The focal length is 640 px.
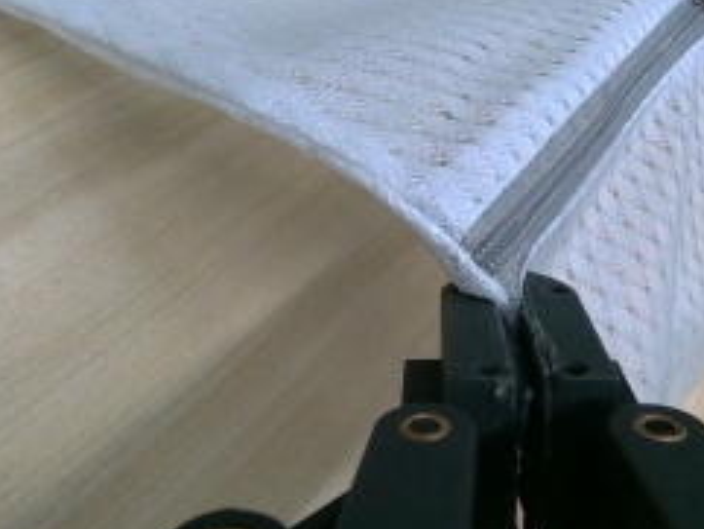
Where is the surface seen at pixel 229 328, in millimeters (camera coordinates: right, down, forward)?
(-24, 13, 135)

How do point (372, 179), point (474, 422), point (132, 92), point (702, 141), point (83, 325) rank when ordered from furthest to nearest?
point (702, 141) → point (132, 92) → point (83, 325) → point (372, 179) → point (474, 422)

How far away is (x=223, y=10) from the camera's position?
149 millimetres

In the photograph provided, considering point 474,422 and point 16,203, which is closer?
point 474,422

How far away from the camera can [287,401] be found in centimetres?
13.2

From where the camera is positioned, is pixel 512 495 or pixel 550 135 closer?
pixel 512 495

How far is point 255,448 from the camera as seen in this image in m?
0.126

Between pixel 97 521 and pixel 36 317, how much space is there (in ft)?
0.125

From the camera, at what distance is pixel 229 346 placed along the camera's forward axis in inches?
5.24

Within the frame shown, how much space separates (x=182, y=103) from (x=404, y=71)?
0.052m

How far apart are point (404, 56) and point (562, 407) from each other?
0.302ft

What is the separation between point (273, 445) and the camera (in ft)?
0.419

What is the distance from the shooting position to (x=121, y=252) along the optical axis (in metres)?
0.134

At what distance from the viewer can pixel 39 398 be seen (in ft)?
0.389

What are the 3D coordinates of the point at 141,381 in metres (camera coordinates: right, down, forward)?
(-0.039, 0.022, 0.125)

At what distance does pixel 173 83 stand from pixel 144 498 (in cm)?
7.3

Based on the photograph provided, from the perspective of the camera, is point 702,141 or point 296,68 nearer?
point 296,68

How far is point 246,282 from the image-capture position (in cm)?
14.0

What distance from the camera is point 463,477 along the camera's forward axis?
0.061 meters

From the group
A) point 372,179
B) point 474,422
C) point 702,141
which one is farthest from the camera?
point 702,141

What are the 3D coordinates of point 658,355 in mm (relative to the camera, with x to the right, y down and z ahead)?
(77, 23, 150)

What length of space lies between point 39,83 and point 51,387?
0.064 metres

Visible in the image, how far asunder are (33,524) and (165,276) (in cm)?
4.9
